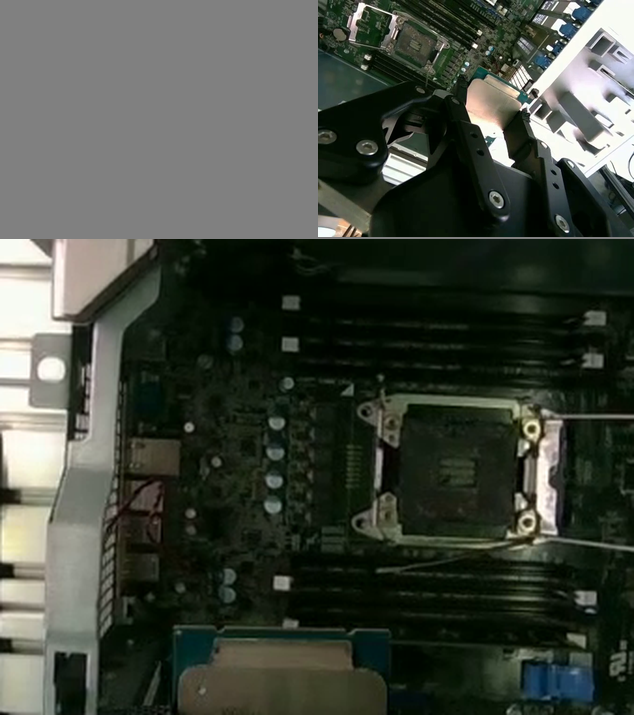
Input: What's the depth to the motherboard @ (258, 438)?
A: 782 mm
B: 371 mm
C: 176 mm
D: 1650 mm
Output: B
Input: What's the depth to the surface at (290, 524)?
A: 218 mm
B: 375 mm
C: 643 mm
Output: B
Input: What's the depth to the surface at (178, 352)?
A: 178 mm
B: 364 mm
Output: B
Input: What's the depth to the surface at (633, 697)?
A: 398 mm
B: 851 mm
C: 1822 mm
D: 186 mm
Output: A
